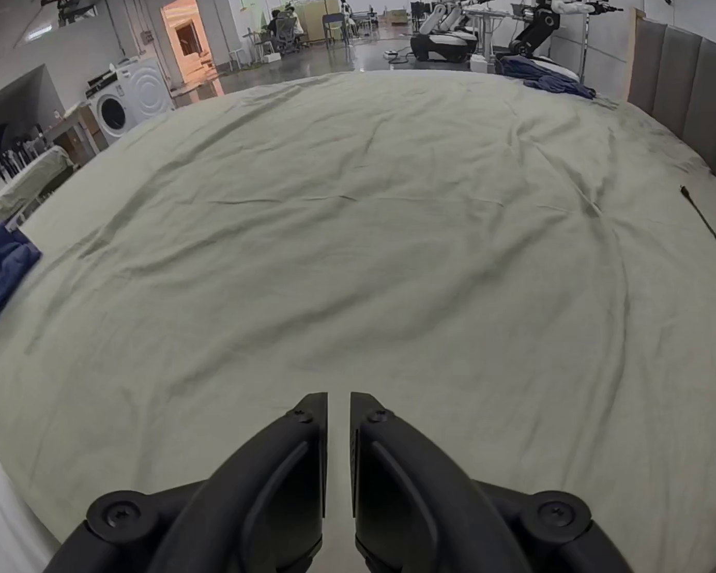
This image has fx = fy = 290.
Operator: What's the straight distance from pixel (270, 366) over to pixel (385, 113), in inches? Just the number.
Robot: 18.5
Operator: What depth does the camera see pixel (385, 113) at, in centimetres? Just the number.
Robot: 46.5
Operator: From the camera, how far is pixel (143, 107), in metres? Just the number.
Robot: 1.854
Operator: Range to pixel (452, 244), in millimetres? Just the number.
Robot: 240
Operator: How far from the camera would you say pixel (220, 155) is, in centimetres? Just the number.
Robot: 42.2
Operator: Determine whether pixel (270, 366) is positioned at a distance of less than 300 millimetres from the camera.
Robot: yes
